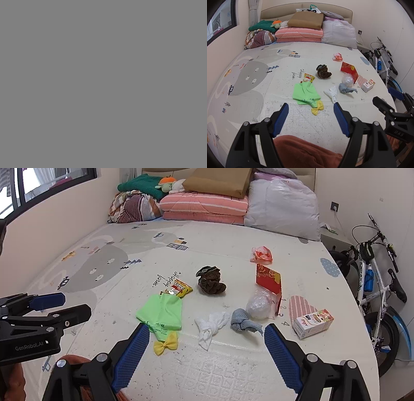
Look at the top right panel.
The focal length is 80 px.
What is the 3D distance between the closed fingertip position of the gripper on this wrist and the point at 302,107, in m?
0.236

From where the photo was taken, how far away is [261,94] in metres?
0.363

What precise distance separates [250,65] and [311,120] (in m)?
0.679

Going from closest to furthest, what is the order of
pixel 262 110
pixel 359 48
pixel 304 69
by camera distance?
pixel 262 110 → pixel 304 69 → pixel 359 48

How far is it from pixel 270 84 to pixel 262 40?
31.87 inches

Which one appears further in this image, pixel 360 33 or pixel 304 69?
pixel 360 33

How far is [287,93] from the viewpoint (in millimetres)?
390

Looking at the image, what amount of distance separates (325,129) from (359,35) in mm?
1821

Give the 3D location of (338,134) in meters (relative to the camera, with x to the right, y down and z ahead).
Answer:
(0.121, 0.223, 0.280)

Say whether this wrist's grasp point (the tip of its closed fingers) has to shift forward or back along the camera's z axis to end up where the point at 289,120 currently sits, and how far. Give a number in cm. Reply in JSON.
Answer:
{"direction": "forward", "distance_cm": 17.8}

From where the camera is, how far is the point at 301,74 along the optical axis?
49.1cm

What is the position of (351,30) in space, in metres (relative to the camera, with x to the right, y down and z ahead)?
(0.530, -0.697, 0.755)

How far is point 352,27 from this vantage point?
762 millimetres

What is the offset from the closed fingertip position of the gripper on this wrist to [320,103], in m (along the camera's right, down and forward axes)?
(0.044, 0.058, 0.226)

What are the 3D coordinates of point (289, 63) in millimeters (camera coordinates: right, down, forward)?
(-153, -146, 547)

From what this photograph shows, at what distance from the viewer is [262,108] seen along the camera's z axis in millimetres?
314

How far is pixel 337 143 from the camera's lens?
0.256m

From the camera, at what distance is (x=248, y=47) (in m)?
0.820

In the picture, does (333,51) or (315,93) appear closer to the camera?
(315,93)

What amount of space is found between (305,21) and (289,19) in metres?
0.570

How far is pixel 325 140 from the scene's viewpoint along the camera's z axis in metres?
0.266

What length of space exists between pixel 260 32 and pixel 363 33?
6.187ft

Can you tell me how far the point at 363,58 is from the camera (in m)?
0.742

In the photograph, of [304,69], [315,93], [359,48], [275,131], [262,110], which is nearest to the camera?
[275,131]

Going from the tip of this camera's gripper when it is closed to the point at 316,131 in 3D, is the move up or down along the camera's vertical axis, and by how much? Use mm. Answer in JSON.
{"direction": "down", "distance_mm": 165}

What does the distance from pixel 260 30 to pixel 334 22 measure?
1001mm
